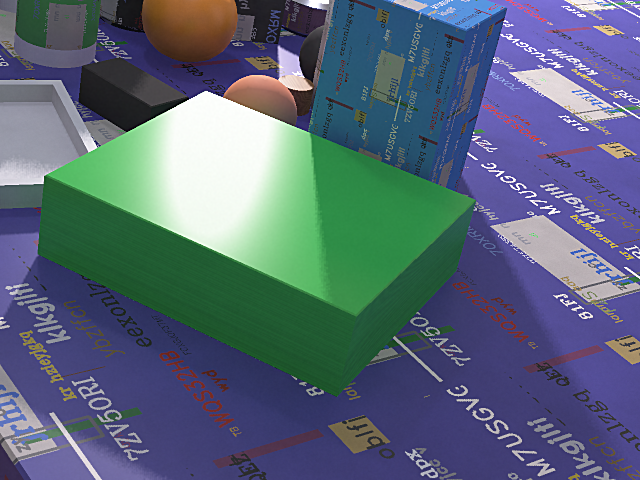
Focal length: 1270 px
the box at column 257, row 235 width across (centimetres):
23.1
